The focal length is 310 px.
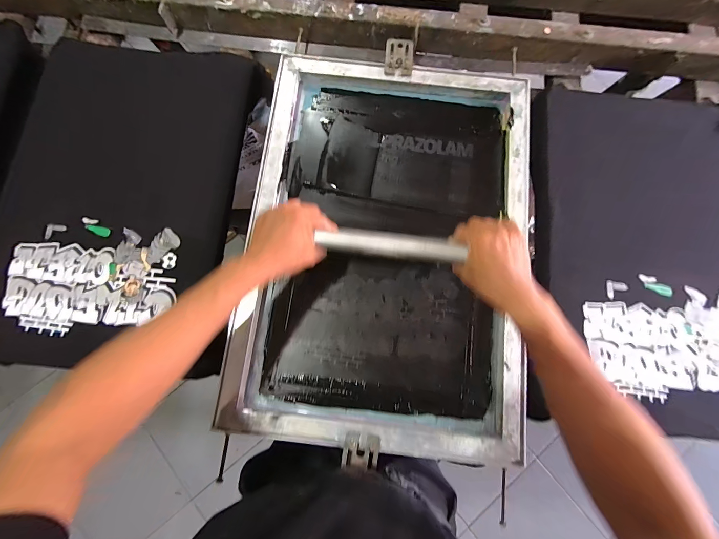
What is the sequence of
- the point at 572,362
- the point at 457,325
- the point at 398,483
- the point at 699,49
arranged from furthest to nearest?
the point at 699,49, the point at 457,325, the point at 398,483, the point at 572,362

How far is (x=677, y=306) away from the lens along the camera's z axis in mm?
547

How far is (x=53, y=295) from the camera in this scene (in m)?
0.545

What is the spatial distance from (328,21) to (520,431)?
81.9cm

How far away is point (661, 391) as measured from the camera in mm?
516

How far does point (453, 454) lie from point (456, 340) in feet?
0.554

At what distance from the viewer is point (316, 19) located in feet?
2.053

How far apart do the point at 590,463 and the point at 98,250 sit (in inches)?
30.37

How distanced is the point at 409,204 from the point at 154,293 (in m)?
0.479

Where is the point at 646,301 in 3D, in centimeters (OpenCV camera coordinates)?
(50.1, 5.6, 54.6)

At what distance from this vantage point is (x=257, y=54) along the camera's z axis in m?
0.691

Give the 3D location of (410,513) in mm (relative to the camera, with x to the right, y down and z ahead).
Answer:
(58, 273, 351)

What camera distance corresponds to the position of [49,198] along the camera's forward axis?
0.651 m

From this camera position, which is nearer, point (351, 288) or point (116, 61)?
point (351, 288)

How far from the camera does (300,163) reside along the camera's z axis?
590 millimetres

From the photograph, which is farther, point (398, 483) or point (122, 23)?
point (122, 23)

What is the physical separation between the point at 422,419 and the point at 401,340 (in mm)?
127

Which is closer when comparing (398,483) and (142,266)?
(398,483)

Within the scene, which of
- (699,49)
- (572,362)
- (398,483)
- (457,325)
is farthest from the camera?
(699,49)

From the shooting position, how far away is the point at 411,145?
0.603 m

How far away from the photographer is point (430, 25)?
0.616 m

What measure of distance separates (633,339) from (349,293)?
0.493 m

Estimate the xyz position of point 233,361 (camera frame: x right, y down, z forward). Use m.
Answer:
(-0.200, 0.147, 0.496)
